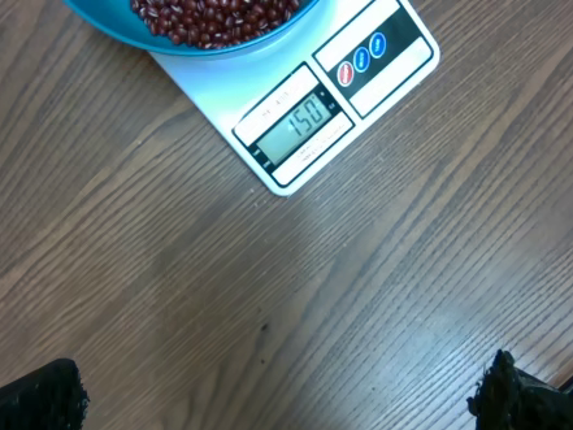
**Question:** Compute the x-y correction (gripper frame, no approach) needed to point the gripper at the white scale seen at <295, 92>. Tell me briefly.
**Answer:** It's 0.4 cm right and 3.3 cm up.

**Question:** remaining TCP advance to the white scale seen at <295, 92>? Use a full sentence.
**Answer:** Measured along the approach axis, the fingertips are short of the white scale seen at <295, 92> by 22.7 cm.

